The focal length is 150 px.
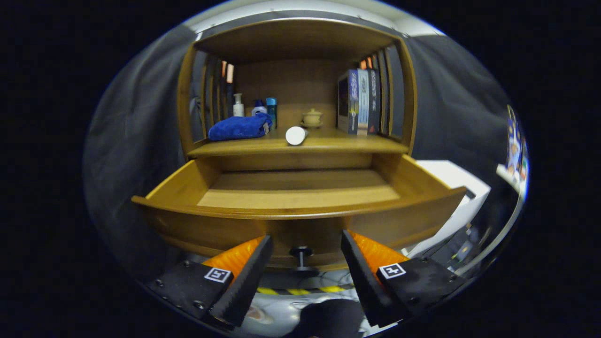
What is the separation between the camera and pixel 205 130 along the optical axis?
359mm

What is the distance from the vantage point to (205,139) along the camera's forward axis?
362 millimetres

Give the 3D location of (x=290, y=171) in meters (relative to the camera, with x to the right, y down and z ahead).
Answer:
(-0.044, -0.015, 0.461)

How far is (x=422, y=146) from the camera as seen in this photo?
0.973 metres

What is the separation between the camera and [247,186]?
0.380m

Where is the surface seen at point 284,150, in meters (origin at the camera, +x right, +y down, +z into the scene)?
(-0.039, -0.055, 0.295)

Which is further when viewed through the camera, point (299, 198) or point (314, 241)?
point (299, 198)

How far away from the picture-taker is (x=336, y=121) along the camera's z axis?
610 millimetres

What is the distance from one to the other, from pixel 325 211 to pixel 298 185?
253 millimetres

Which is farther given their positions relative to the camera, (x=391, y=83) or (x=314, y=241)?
(x=391, y=83)

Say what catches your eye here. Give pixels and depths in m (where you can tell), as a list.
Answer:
- white pump bottle (238, 106): 0.507 m
- folded blue cloth (239, 127): 0.364 m
- white box (446, 172)
- countertop (328, 143): 0.316 m
- small lidded cup (312, 118): 0.512 m
- wooden drawer (300, 197): 0.334 m

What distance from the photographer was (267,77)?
1.644 ft

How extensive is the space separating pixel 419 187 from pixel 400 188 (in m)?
0.077

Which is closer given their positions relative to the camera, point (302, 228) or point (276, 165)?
point (302, 228)

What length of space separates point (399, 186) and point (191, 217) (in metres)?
0.400

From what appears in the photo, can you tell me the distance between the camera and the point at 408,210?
138 mm

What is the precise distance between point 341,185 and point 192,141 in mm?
404

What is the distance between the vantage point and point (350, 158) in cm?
45.9
